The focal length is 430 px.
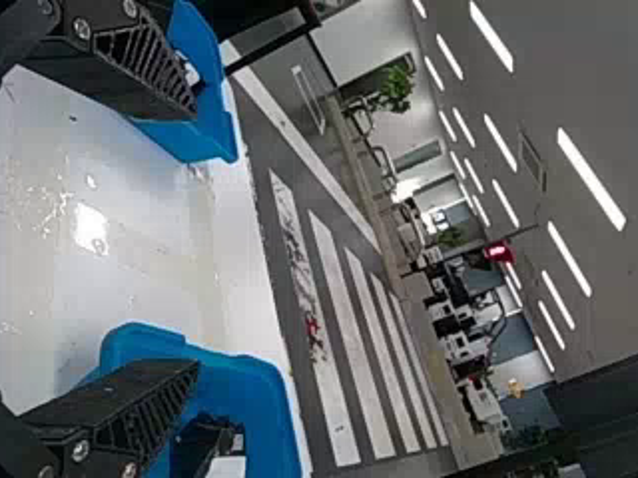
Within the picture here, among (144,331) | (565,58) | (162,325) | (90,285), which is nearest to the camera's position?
(144,331)

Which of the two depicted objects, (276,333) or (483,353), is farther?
(483,353)

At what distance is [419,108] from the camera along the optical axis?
764.3 cm

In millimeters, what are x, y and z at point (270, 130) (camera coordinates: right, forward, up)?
(-450, 4140, 1028)

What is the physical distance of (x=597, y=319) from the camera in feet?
19.584

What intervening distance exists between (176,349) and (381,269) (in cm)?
630.4

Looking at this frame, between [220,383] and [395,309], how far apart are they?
5.995 meters

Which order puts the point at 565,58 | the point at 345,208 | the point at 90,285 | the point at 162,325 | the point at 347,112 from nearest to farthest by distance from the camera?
the point at 90,285
the point at 162,325
the point at 565,58
the point at 345,208
the point at 347,112

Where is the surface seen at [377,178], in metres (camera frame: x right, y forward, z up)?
(1.104, 7.958, 1.126)

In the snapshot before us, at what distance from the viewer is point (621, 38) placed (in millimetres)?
2802

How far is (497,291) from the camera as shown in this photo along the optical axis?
9383 mm

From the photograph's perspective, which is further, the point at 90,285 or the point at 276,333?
the point at 276,333

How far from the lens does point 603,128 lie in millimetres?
3556

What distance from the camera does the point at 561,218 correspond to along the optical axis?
5581 mm

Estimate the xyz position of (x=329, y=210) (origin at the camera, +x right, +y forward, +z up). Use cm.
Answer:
(14.0, 505.8, 33.7)

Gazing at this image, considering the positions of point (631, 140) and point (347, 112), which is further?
point (347, 112)

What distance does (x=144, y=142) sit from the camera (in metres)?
0.586

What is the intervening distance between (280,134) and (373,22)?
4.331 metres

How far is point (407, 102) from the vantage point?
301.55 inches

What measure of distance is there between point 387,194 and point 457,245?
159.4 cm

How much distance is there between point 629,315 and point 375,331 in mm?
2964

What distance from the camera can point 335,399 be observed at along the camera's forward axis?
285.9cm

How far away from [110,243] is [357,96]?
7.921m
